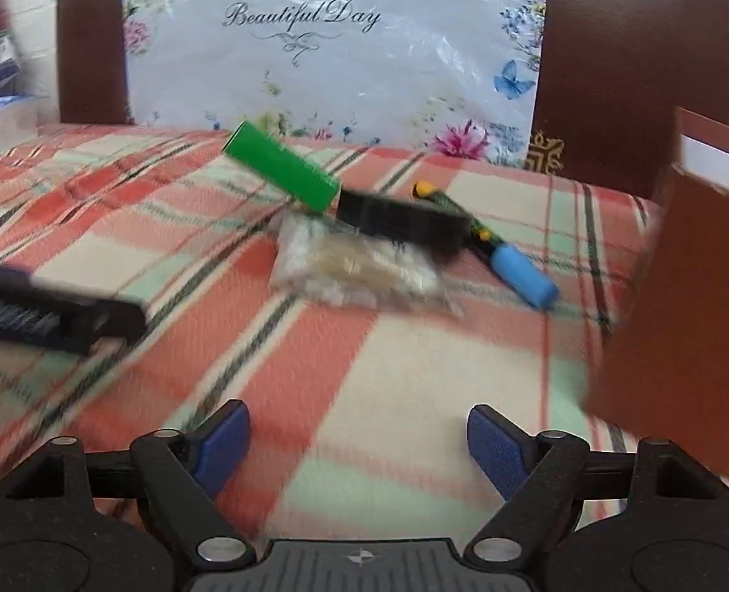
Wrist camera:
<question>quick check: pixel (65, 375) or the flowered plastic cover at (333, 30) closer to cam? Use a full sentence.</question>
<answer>Of pixel (65, 375) and the flowered plastic cover at (333, 30), the shallower in depth is pixel (65, 375).</answer>
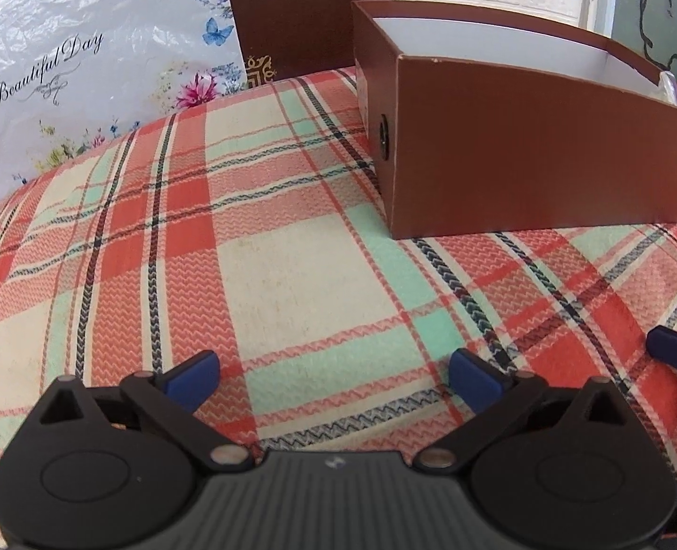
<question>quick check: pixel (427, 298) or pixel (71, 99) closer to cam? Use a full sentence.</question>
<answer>Of pixel (427, 298) and pixel (71, 99), the shallower in depth is pixel (427, 298).</answer>
